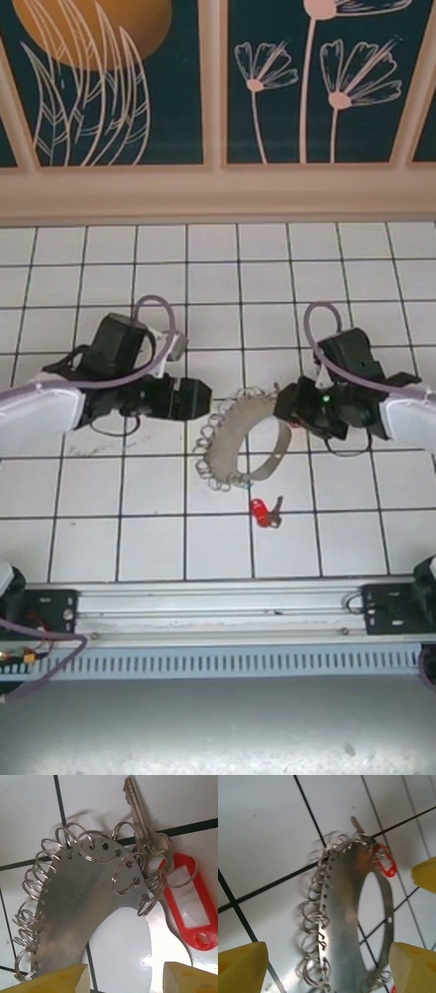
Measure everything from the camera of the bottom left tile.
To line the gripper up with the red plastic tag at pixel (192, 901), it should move 3.3cm right and 1.5cm up.
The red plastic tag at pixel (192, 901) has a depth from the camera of 11.4cm.
